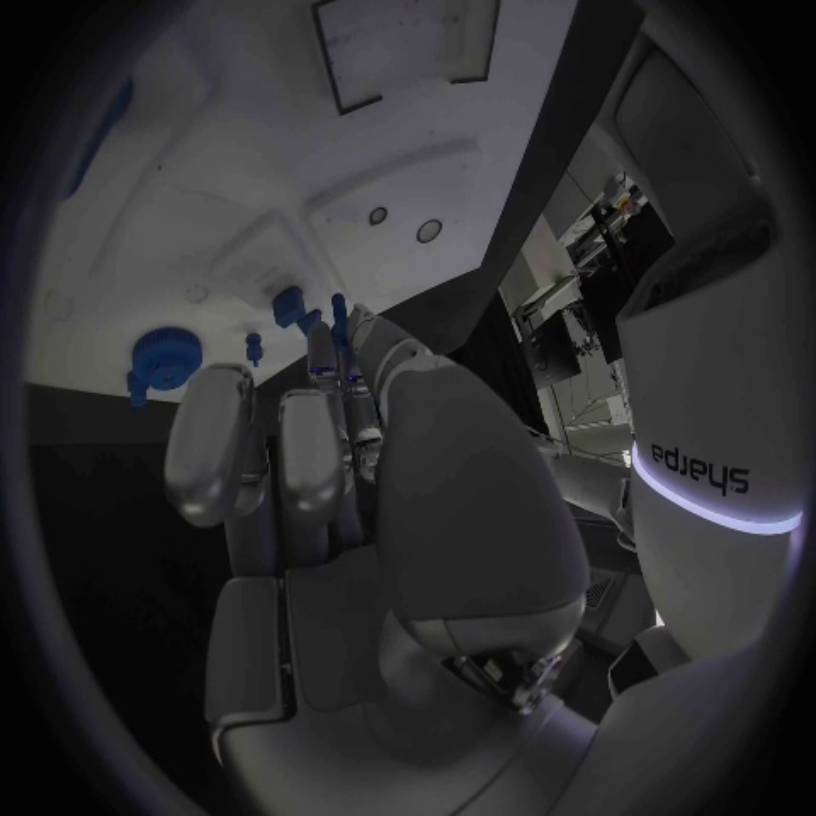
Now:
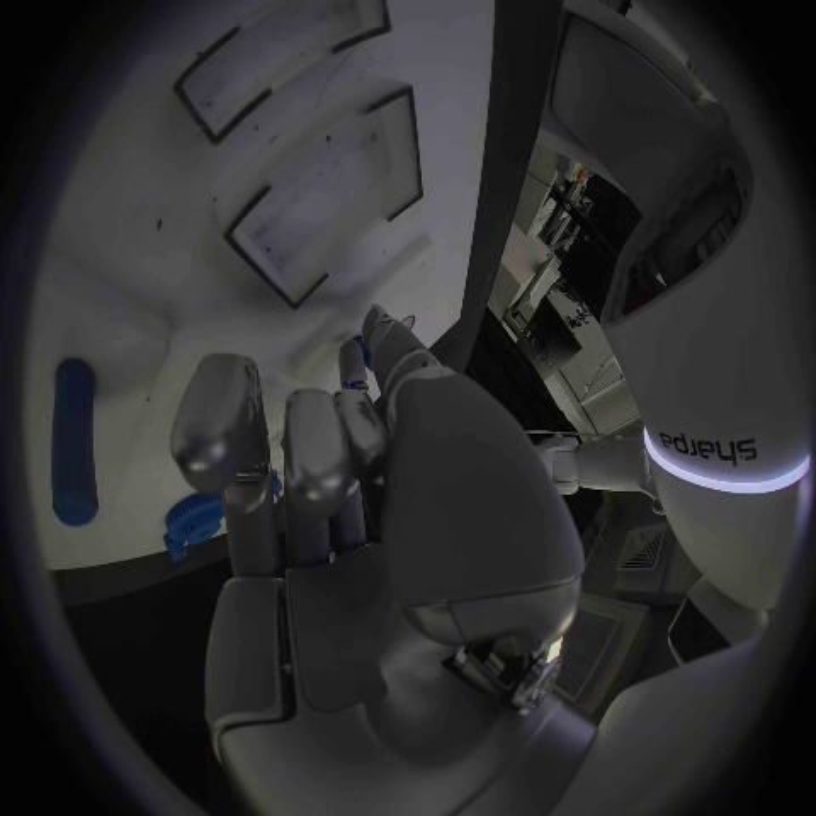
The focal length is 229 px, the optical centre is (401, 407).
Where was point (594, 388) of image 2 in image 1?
[581, 419]
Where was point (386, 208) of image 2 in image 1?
[452, 71]
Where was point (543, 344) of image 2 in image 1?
[545, 354]
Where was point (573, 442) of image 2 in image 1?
[556, 448]
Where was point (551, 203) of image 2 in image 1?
[589, 220]
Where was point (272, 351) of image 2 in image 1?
[297, 175]
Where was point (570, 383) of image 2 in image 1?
[559, 406]
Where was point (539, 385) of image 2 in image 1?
[532, 392]
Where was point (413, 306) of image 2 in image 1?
[445, 211]
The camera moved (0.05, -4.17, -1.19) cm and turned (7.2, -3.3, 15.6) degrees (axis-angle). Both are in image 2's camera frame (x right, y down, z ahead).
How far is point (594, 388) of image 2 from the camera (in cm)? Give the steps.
Same point in image 1: (581, 419)
Lens distortion: too large to triangulate
Depth ≈ 289.5 cm
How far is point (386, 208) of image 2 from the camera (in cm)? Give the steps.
Same point in image 1: (452, 71)
Lens distortion: too large to triangulate
Depth ≈ 7.8 cm
